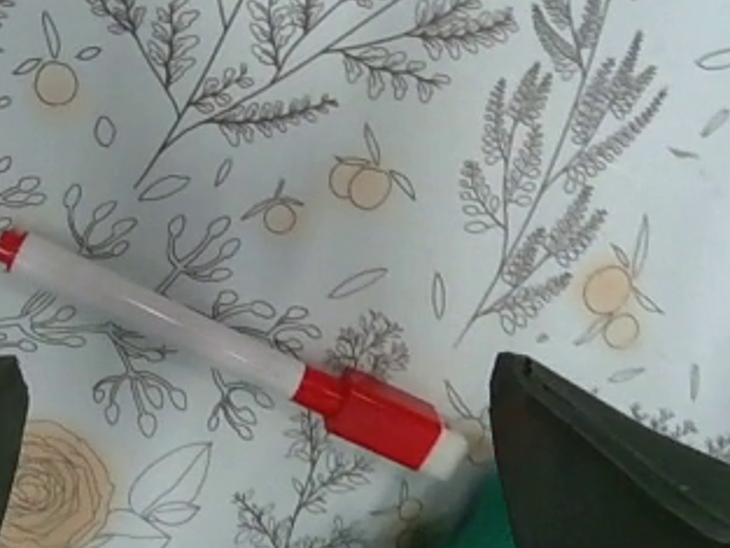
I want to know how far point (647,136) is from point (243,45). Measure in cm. about 8.9cm
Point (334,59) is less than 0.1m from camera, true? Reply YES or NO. NO
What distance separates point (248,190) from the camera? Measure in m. about 0.196m
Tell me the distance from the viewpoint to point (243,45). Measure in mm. about 186mm
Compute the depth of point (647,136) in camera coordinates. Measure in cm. about 20.4cm
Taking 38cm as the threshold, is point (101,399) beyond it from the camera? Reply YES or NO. NO
